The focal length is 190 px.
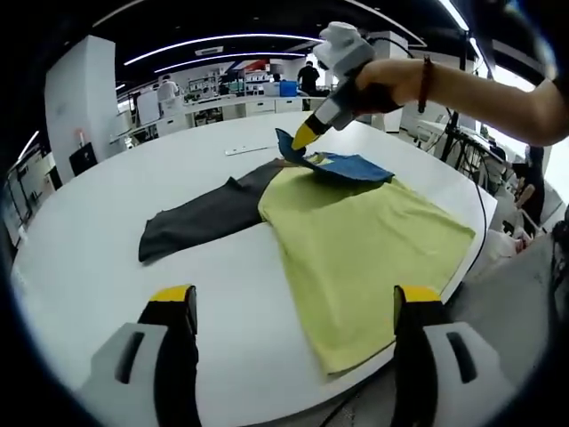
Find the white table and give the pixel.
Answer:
[79,249]

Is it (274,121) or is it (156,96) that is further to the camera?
(156,96)

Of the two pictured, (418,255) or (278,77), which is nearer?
(418,255)

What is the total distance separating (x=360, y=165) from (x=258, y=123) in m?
0.611

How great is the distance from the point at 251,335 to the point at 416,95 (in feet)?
1.068

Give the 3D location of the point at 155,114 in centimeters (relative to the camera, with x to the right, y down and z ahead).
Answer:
(-166.7, -114.9, 159.7)

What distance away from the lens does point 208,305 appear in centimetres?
17.6

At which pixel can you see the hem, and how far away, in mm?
(356, 355), 133 mm

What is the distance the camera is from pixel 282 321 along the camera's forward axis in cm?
16.7

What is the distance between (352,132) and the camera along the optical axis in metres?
0.734

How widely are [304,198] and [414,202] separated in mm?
235

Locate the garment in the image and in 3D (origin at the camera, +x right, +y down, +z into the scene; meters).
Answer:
(356, 240), at (0.091, 0.045, 0.255)

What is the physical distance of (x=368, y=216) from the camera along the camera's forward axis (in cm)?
29.8

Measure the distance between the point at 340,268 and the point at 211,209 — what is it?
22.8 cm

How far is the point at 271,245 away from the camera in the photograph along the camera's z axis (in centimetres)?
25.2

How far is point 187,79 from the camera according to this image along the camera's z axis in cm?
473.4

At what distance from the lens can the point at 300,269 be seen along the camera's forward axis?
0.219m

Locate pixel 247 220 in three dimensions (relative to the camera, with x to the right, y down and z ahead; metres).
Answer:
(-0.070, 0.017, 0.286)

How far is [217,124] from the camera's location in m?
0.879

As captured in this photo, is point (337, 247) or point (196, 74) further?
point (196, 74)
